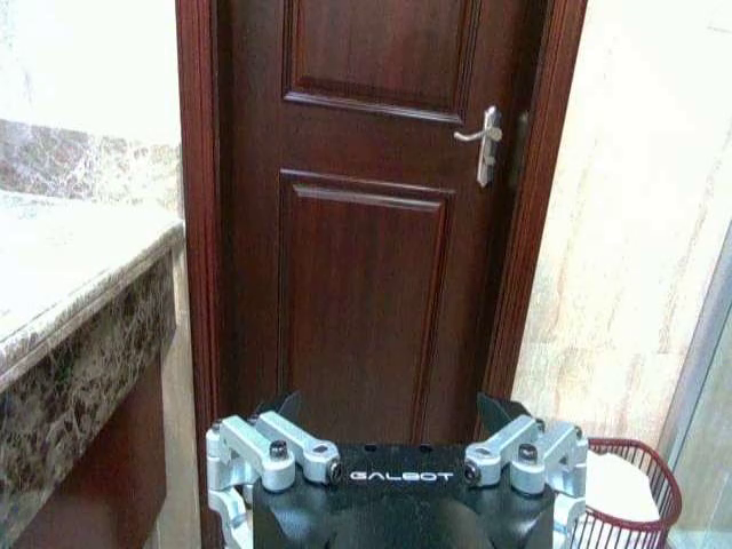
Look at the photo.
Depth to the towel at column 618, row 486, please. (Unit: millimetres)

926mm

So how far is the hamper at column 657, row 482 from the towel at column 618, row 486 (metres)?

0.127m

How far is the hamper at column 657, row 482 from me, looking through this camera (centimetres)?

95.8cm

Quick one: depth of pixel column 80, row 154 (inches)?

29.6in

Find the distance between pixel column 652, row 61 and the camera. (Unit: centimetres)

78.2cm

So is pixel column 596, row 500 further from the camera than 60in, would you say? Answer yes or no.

no

